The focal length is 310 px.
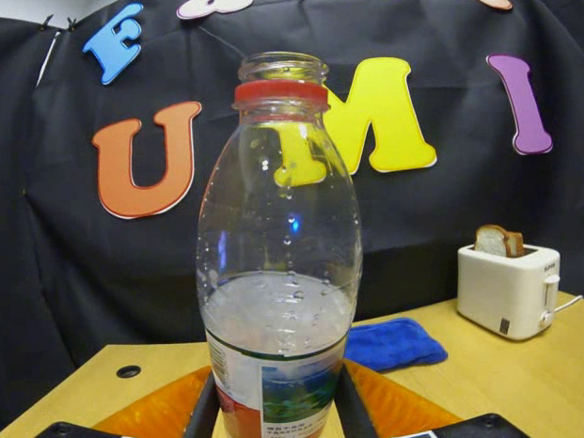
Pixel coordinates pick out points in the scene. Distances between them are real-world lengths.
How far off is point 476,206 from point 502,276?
0.761 ft

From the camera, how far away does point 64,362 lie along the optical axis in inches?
20.97

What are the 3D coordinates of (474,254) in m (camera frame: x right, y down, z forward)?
(0.329, 0.064, 0.466)

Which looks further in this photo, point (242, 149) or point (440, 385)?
point (440, 385)

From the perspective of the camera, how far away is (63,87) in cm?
64.5

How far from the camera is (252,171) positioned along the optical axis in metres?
0.09

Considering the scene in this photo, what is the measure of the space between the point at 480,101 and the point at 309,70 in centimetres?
70.8

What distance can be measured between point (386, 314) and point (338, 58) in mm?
639

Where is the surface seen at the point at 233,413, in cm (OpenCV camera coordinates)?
(-2.5, 9.8, 10.6)

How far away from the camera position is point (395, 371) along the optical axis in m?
0.37

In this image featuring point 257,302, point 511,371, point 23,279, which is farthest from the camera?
point 23,279

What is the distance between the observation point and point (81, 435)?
0.05 m

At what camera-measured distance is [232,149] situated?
0.314 ft

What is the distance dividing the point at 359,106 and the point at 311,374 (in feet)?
1.94

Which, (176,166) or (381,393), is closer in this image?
(381,393)

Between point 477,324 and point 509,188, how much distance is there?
14.00 inches

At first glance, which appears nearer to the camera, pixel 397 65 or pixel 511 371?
pixel 511 371

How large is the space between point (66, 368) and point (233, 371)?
0.81 m

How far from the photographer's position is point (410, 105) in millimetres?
565

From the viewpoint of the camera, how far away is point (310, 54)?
0.58 m

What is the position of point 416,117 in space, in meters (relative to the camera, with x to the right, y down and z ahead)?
(0.262, -0.246, 0.565)

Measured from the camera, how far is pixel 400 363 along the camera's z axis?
0.37 meters

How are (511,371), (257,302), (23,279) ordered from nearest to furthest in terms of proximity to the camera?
1. (257,302)
2. (511,371)
3. (23,279)
